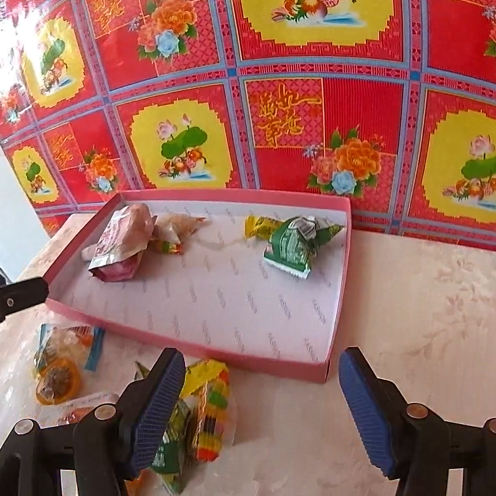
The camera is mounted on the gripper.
Find the true width of the green pea packet at column 296, row 241. Tell me briefly.

Best guess: 51 mm.

In the actual world, the green pea packet at column 296, row 241 is how far from the pink tray at column 213, row 300? Tell me briefly.

roughly 82 mm

how far away is the pink tray at column 213, row 300 from the camera in this shot
Answer in a sentence.

It's 239 mm away.

